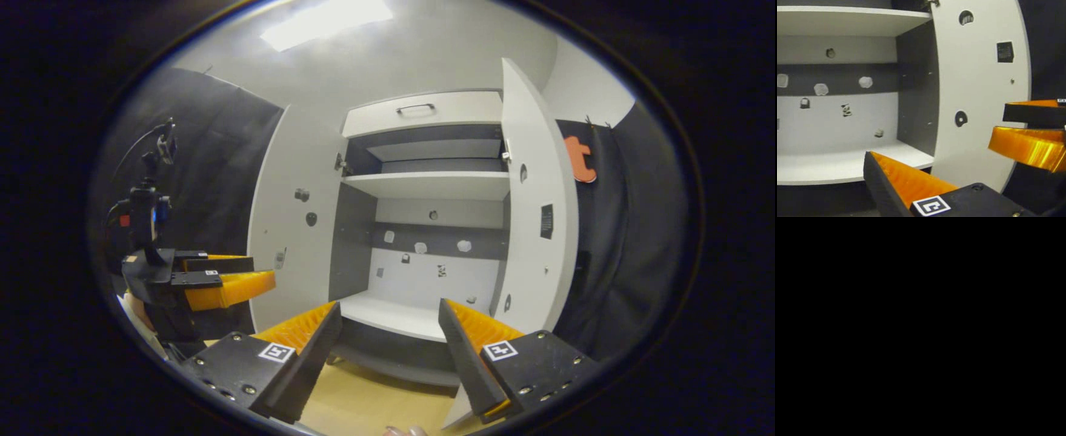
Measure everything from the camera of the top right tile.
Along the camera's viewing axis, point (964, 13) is forty-two centimetres out.
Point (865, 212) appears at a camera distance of sixty centimetres.
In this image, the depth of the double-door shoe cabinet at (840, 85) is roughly seventy centimetres.
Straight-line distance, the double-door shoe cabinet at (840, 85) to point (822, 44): eighteen centimetres.
